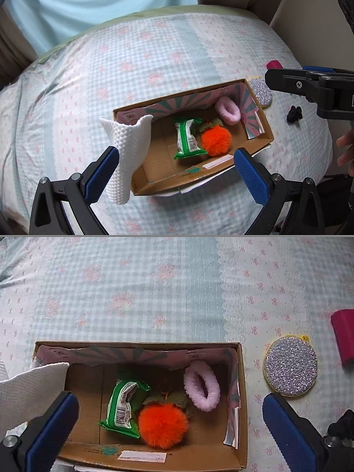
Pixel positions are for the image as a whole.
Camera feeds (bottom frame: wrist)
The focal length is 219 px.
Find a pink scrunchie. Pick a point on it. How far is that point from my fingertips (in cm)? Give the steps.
Where the fingertips would meet: pixel (171, 392), depth ≈ 12.9 cm
Pink scrunchie: pixel (201, 386), depth ≈ 32.4 cm
Forward = object depth − fingertip depth = 32.4 − 12.9 = 19.5 cm
Right of the fingertips ≈ 4.9 cm
Down from the fingertips ≈ 4.5 cm
Straight-line distance = √(forward² + right² + down²) = √(19.5² + 4.9² + 4.5²) = 20.6 cm
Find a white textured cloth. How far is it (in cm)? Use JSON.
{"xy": [19, 398], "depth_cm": 20.1}
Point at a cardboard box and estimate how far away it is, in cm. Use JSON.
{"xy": [242, 409], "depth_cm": 25.0}
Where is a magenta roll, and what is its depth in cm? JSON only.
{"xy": [349, 337], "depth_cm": 30.4}
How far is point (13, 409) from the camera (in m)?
0.191
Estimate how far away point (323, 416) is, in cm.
30.4
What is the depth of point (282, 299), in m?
0.389
